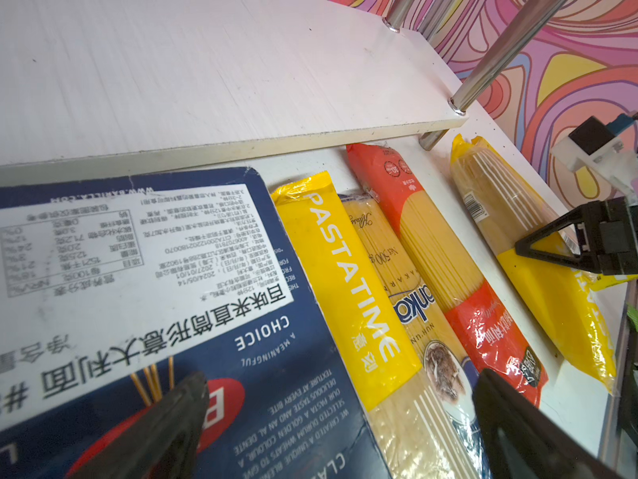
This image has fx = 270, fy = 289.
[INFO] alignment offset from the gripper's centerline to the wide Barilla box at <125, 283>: left 80 millimeters / up 28 millimeters
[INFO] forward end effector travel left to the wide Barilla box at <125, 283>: 19 millimeters
